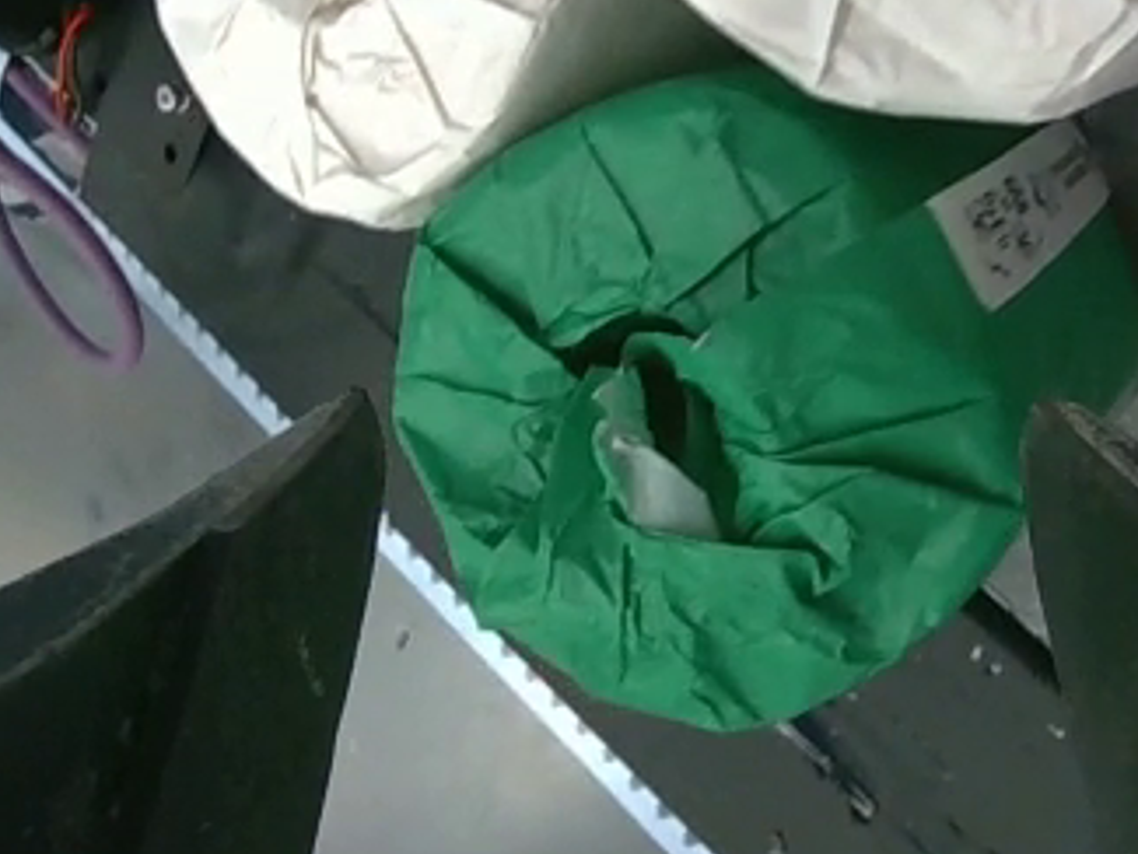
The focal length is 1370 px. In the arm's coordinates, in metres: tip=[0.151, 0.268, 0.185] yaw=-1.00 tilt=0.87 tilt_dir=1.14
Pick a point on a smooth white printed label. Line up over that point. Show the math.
Smooth white printed label: pixel (1010, 218)
Spot straight below the gripper: (924, 323)
Gap right in the picture ≈ 0.002 m
Gap up in the picture ≈ 0.012 m
Picture right, in the arm's axes = (cos(yaw), sin(yaw)) = (cos(-1.00), sin(-1.00)) = (0.540, -0.841)
Picture up, in the arm's axes = (-sin(yaw), cos(yaw)) = (0.841, 0.540)
Move = gap right × picture right + gap up × picture up = 0.002 × (0.540, -0.841) + 0.012 × (0.841, 0.540) = (0.011, 0.005) m
Goal = tip + move = (0.151, 0.268) + (0.011, 0.005) = (0.162, 0.273) m
Length of the move = √(0.011² + 0.005²) = 0.012 m
Already lined up (within 0.02 m)? 0.012 < 0.02, so yes
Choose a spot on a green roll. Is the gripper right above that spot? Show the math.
Green roll: pixel (737, 341)
Spot straight below the gripper: (924, 323)
Gap right in the picture ≈ -0.023 m
Gap up in the picture ≈ -0.002 m
Picture right, in the arm's axes = (cos(yaw), sin(yaw)) = (cos(-1.00), sin(-1.00)) = (0.540, -0.841)
Picture up, in the arm's axes = (-sin(yaw), cos(yaw)) = (0.841, 0.540)
Move = gap right × picture right + gap up × picture up = -0.023 × (0.540, -0.841) + (-0.002) × (0.841, 0.540) = (-0.014, 0.018) m
Goal = tip + move = (0.151, 0.268) + (-0.014, 0.018) = (0.137, 0.286) m
Length of the move = √((-0.014)² + 0.018²) = 0.023 m
Lined up (within 0.02 m)? 0.023 ≥ 0.02, so no
